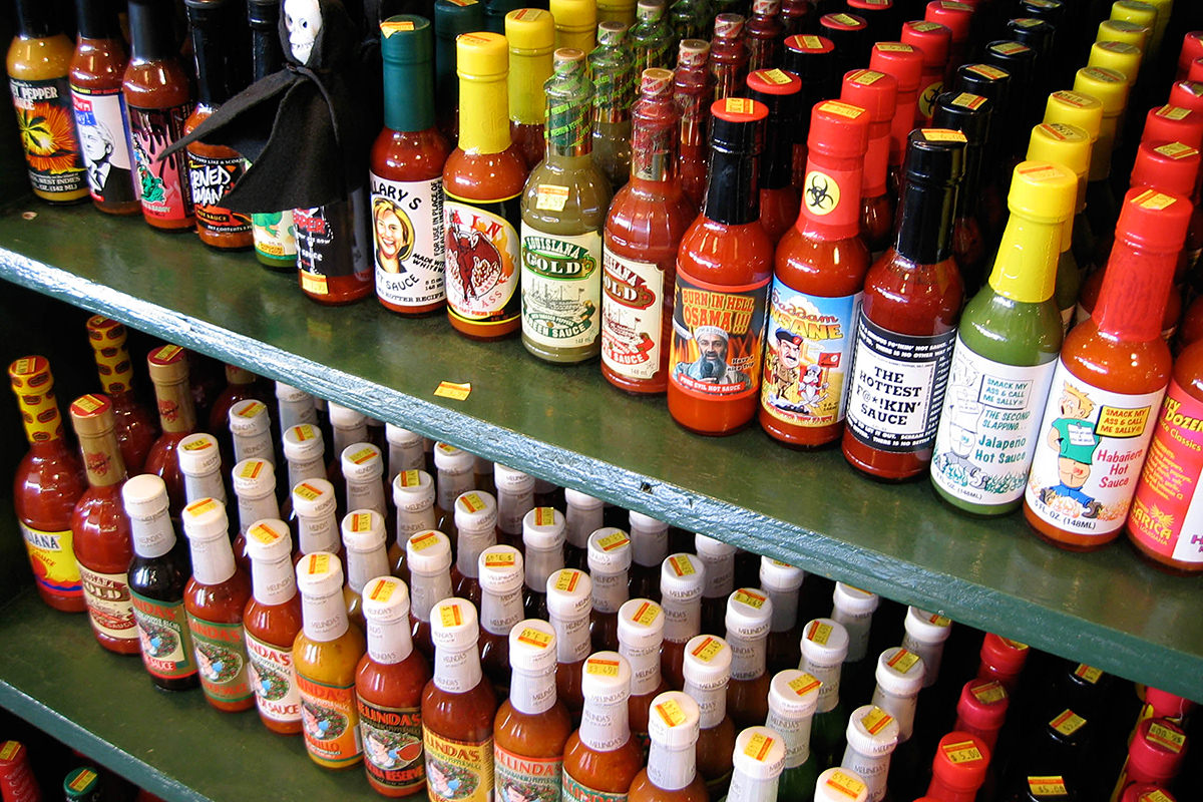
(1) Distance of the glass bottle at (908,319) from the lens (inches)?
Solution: About 31.8 inches
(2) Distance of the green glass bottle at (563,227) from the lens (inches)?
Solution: About 34.7 inches
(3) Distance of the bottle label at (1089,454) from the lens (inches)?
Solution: About 31.0 inches
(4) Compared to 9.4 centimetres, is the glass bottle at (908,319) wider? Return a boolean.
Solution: False
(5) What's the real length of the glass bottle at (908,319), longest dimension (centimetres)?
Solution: About 16.3 centimetres
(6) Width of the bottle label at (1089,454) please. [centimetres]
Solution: About 4.6 centimetres
